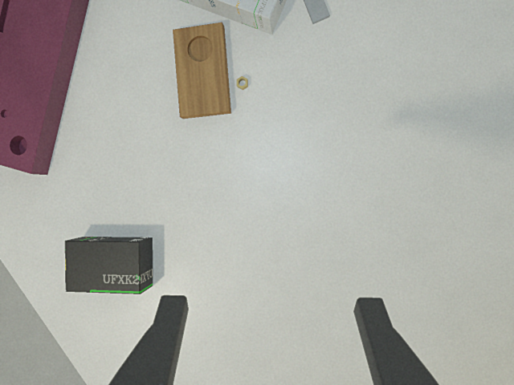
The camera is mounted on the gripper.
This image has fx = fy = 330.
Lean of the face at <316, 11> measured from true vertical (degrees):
90
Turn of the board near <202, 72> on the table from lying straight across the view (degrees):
85
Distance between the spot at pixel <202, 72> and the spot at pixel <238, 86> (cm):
3
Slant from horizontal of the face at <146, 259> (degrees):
90
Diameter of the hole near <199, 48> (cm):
2
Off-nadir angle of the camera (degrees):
7
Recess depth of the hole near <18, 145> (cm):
1
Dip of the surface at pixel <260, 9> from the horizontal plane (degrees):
1
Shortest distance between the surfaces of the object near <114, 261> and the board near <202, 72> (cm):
11
